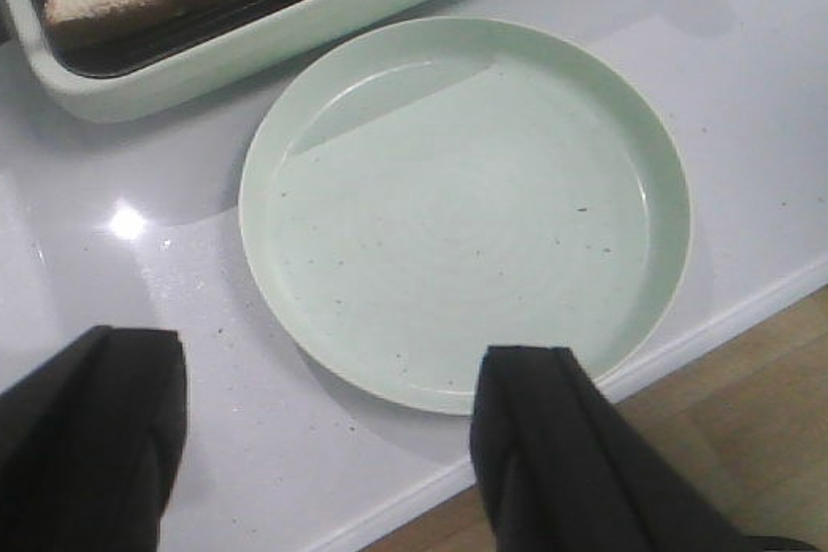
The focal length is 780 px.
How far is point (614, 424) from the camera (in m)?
0.09
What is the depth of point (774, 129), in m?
0.35
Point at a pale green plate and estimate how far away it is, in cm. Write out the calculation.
Location: (465, 211)
Endpoints: (253, 273), (673, 146)
Span in pixels = √((673 − 253)² + (273 − 146)²) = 439 px
Real span ≈ 18.5 cm
Distance = focal length × real span ÷ span in pixels = 780 × 18.5 ÷ 439 = 32.9 cm
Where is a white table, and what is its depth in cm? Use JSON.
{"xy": [15, 283], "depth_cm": 34.9}
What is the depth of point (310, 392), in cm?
31.5
